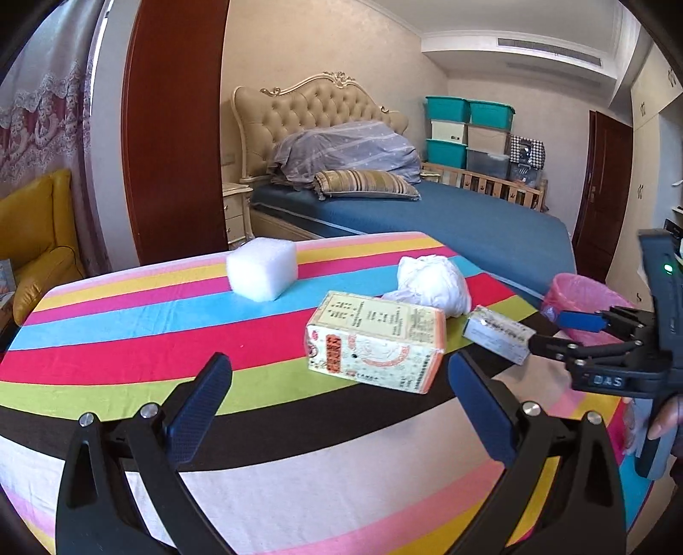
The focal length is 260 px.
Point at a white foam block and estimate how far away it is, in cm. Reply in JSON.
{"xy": [261, 268], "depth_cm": 27.3}
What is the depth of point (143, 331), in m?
0.227
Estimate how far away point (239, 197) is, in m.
1.495
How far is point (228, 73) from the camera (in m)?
1.307
